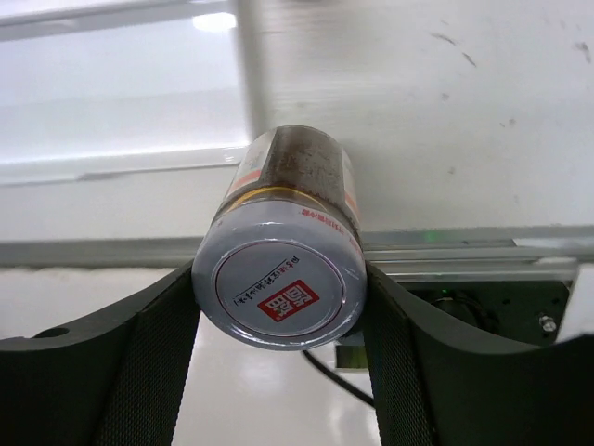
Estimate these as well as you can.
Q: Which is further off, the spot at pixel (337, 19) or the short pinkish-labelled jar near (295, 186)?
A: the spot at pixel (337, 19)
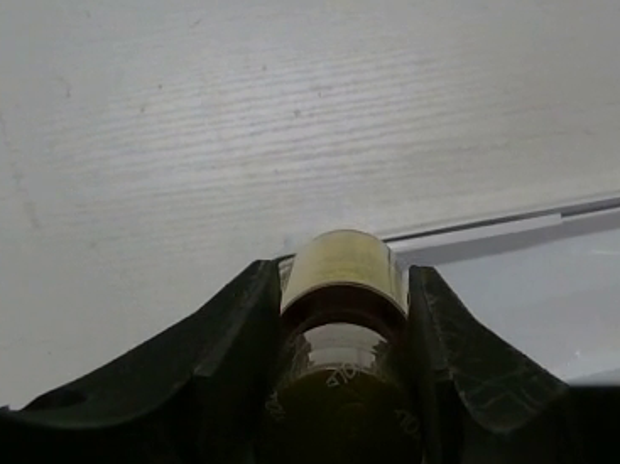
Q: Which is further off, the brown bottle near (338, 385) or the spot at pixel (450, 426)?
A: the brown bottle near (338, 385)
